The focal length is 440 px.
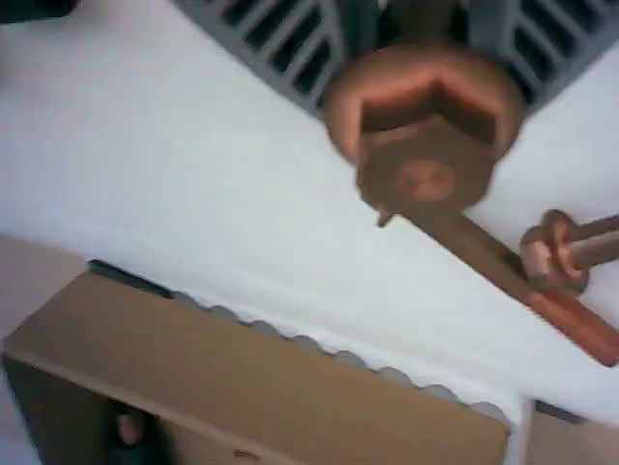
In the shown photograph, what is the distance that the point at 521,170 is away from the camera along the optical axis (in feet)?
0.20

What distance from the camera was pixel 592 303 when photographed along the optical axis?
0.07 m

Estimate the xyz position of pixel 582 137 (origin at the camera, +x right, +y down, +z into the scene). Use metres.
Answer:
(0.036, -0.011, 0.056)

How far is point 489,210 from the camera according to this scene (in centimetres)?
6.5

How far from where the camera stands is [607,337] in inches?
2.51

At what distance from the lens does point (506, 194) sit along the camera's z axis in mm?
63

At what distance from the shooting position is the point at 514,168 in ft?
0.20

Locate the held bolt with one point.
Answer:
[426, 145]

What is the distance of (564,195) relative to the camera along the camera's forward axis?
5.9cm

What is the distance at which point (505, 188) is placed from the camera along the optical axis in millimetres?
62
